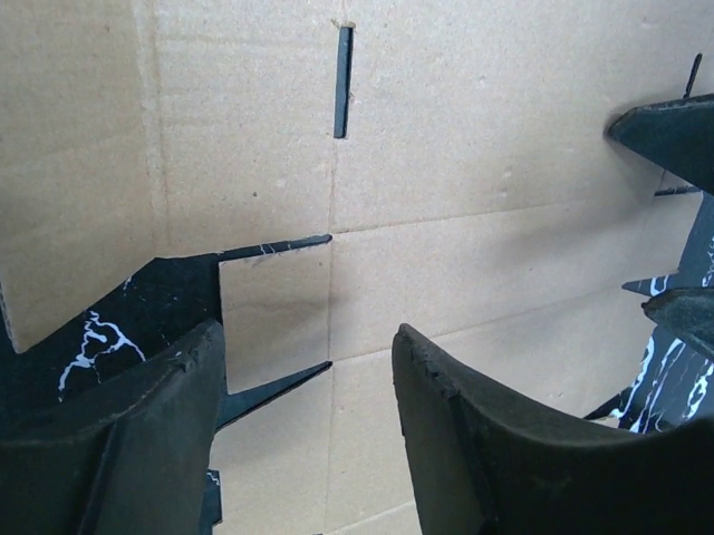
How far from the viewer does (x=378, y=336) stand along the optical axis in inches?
7.19

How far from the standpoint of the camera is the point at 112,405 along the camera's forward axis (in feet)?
0.256

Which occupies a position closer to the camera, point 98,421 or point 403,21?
point 98,421

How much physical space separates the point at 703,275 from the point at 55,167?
1.140 feet

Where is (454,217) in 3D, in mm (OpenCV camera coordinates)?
(35, -18, 179)

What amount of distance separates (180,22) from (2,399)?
108 mm

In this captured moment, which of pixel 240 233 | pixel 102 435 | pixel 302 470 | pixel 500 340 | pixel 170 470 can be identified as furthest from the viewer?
pixel 500 340

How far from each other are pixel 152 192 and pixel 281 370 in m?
0.076

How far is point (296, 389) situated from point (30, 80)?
0.122 meters

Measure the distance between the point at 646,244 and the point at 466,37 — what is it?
16.6 cm

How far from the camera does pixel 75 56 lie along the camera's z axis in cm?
10.1

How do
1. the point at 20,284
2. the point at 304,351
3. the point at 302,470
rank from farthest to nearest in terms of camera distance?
1. the point at 302,470
2. the point at 304,351
3. the point at 20,284

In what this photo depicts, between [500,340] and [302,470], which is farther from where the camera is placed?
[500,340]

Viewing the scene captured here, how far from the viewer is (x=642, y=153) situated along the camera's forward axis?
0.686 ft

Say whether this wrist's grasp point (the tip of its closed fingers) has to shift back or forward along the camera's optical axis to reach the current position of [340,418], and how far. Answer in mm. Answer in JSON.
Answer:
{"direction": "forward", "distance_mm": 41}

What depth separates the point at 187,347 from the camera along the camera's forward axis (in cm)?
11.3

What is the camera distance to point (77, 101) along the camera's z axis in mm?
104

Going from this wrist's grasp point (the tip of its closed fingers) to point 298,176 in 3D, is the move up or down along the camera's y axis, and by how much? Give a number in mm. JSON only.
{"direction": "up", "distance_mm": 46}

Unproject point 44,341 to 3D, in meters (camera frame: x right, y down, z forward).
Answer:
(-0.083, 0.020, 0.121)

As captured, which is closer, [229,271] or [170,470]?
[170,470]

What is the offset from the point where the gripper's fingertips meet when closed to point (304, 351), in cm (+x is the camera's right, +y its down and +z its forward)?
(-0.3, 1.0, 1.9)

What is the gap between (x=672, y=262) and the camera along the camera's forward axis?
28.1cm

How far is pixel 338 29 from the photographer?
130mm

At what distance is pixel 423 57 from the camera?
0.483 feet

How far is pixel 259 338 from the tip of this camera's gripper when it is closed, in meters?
0.018

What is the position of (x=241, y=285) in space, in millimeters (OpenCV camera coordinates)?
(-35, 6, 144)

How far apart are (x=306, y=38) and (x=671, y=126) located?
0.504 feet
